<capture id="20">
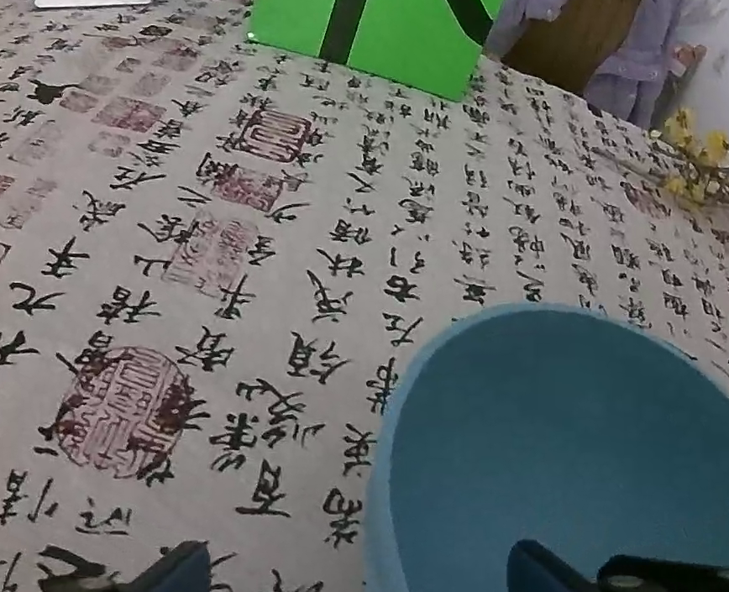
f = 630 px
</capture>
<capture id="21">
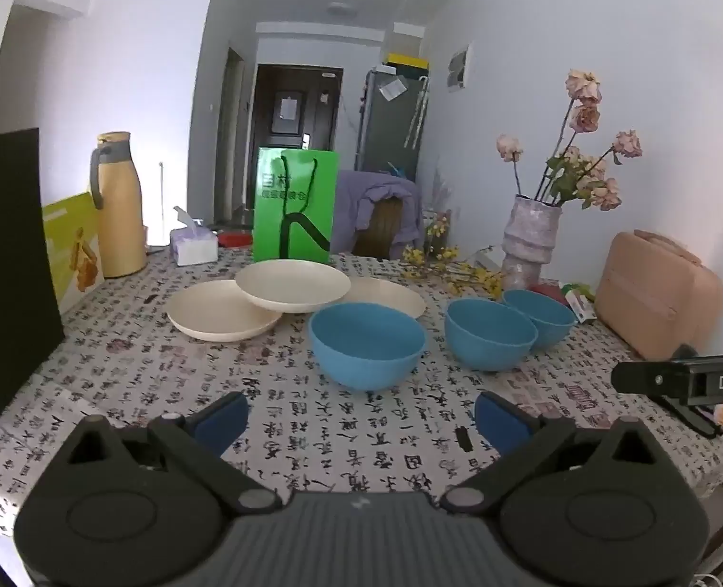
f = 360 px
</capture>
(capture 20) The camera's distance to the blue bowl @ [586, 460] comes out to 205 millimetres.
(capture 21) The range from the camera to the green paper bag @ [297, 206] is 759 millimetres.
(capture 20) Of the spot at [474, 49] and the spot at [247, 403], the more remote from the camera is the spot at [474, 49].
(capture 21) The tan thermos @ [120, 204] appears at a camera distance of 618 millimetres.
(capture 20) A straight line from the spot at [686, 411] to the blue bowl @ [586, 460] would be 40 millimetres long.
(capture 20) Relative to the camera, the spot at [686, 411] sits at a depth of 195 millimetres.
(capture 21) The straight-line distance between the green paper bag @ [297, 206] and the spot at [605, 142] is 1037 millimetres.
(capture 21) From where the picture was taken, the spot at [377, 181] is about 1461 millimetres away.
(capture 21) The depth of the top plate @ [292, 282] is 670 millimetres.
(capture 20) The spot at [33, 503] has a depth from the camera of 170 millimetres.
